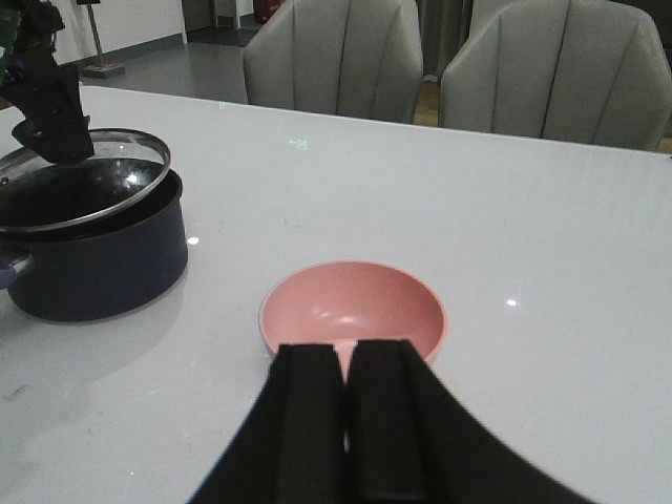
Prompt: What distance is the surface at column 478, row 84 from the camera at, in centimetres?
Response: 118.5 cm.

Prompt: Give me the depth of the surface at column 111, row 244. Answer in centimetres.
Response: The camera is 41.1 cm from the surface at column 111, row 244.

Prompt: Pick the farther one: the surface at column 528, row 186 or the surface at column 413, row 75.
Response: The more distant is the surface at column 413, row 75.

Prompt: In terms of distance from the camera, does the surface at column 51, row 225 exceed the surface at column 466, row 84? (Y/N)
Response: N

